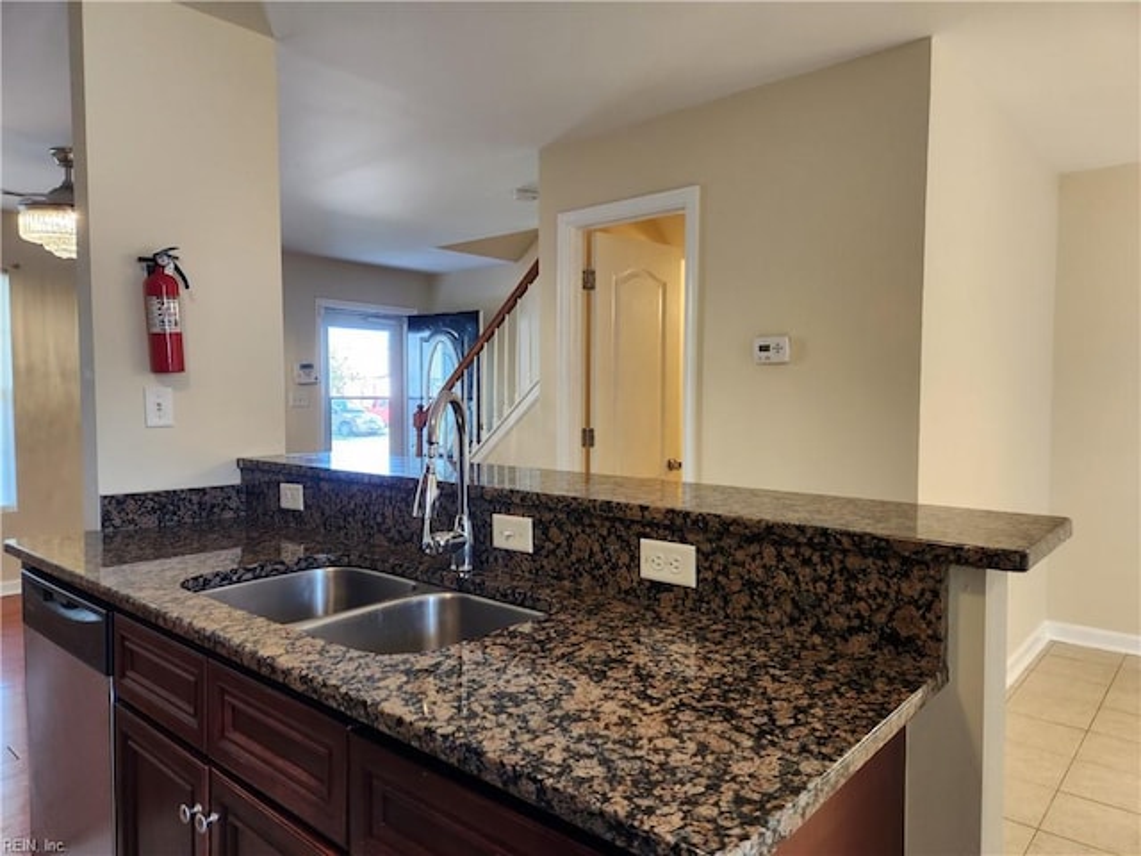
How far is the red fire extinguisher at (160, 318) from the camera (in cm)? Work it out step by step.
Edges: (160, 249), (175, 374)
Actual span ≈ 36.4 cm
Span in the image = √((175 - 160)² + (374 - 249)²) = 126 px
Focal length ≈ 740 px
Depth = focal length · actual span / span in the image = 740 · 36.4 / 126 = 213.8 cm
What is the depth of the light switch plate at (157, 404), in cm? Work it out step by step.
Edges: (159, 385), (159, 428)
Actual span ≈ 12.6 cm
Span in the image = 428 - 385 = 43 px
Depth = focal length · actual span / span in the image = 740 · 12.6 / 43 = 216.8 cm
